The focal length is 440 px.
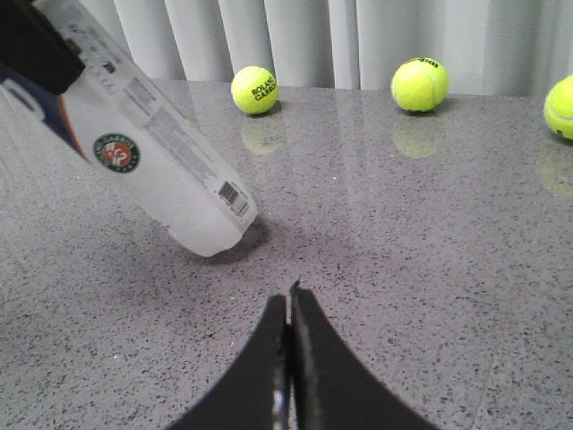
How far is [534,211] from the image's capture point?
362 millimetres

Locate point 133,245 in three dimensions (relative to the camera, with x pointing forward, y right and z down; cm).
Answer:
(40.9, -13.8, 3.7)

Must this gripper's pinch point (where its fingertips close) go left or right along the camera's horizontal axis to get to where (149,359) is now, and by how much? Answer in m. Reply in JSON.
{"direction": "left", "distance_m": 0.091}

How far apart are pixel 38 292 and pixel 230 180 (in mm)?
193

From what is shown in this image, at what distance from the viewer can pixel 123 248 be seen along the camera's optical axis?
40.8 cm

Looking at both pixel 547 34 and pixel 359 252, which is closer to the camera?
pixel 359 252

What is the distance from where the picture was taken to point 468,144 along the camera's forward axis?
1.570ft

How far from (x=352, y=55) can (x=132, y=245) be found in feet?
1.427

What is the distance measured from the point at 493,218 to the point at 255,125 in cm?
36.1

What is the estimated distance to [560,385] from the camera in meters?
0.233

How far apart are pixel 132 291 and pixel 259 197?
0.157 metres

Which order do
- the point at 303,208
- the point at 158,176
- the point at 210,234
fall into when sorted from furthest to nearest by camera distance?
1. the point at 303,208
2. the point at 210,234
3. the point at 158,176

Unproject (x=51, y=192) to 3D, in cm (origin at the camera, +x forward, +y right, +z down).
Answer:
(53.3, -27.8, -1.5)

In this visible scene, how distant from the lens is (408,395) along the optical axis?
24.2cm

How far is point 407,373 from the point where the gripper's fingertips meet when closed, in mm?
165

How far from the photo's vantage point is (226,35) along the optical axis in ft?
2.531

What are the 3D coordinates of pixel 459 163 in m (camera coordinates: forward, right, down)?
(0.447, 0.178, -0.042)

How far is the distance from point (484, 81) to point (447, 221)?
0.972ft

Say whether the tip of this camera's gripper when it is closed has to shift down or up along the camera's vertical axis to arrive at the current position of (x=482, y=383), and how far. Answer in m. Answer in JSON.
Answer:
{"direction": "down", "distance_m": 0.065}

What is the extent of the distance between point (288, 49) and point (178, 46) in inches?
10.39

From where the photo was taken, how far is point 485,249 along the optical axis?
0.332 metres

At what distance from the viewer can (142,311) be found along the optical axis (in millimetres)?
332

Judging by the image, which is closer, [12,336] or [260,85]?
[12,336]

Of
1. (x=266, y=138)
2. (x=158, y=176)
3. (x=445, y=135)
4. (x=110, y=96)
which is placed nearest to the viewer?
(x=110, y=96)

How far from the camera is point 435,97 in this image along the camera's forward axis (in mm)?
533

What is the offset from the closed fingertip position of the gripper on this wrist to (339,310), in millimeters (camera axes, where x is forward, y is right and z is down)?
(185, 35, 40)

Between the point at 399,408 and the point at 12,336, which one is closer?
the point at 399,408
